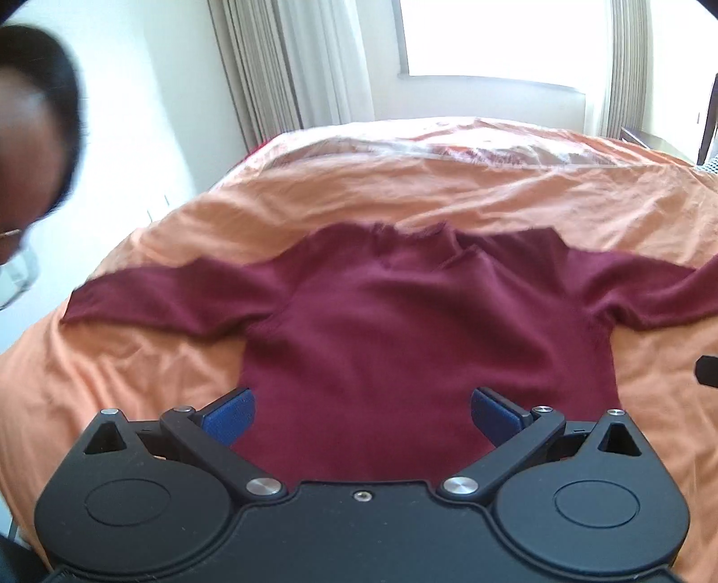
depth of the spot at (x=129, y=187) 143.6 centimeters
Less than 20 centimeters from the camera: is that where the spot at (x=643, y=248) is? no
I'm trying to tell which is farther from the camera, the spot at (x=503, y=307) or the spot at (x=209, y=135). the spot at (x=209, y=135)
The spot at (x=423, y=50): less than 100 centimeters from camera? no
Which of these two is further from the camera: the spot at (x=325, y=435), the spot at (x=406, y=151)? the spot at (x=406, y=151)
